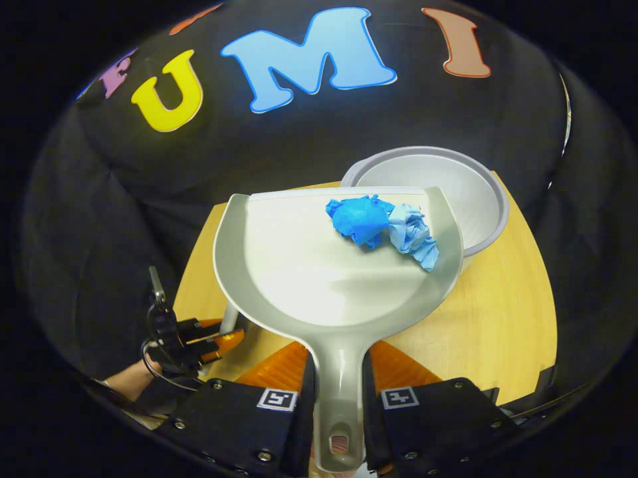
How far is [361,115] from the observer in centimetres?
44.6

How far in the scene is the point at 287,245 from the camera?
183 mm

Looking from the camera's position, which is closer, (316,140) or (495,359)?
(495,359)

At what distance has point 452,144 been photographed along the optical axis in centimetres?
45.7

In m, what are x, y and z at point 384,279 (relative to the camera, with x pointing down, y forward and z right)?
(0.035, 0.163, 0.051)

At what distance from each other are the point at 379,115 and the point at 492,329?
59.2 cm

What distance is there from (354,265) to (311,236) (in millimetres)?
45

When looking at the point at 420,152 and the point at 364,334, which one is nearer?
the point at 364,334

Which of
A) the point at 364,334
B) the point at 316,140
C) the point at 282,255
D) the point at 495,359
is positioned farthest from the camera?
the point at 316,140

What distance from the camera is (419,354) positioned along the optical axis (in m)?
0.32

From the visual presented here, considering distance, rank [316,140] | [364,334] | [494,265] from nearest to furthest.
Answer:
[364,334] → [494,265] → [316,140]

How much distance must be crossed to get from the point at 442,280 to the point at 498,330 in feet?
1.16

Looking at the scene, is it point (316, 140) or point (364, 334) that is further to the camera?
point (316, 140)

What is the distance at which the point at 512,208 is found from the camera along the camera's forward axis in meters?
0.44

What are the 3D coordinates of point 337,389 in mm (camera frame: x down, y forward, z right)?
(91, 91, 9)

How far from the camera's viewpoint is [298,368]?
0.310ft

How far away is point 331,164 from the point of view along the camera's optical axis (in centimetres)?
59.8

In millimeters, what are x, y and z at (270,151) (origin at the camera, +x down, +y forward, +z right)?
(-287, 570, -138)

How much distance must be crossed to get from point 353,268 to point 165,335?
26.2 cm

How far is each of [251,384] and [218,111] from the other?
64.0 centimetres

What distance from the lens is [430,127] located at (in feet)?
1.41

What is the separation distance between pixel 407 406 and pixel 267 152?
0.66 metres

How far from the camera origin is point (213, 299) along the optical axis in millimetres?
546
